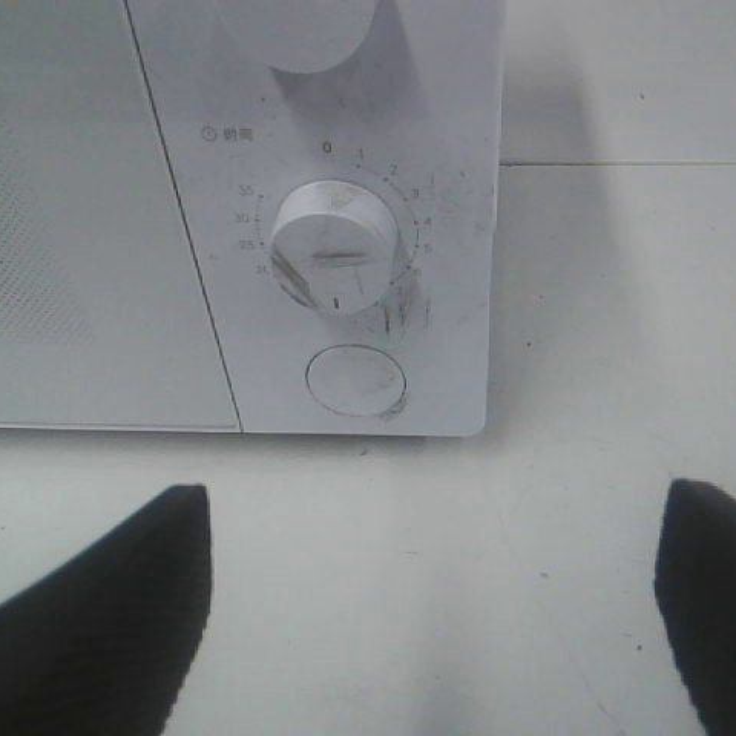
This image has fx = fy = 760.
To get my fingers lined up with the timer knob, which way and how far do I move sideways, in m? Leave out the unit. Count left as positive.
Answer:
+0.026
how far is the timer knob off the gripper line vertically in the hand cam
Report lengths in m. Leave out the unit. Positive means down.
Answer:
-0.020
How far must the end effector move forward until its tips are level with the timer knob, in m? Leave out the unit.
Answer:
0.110
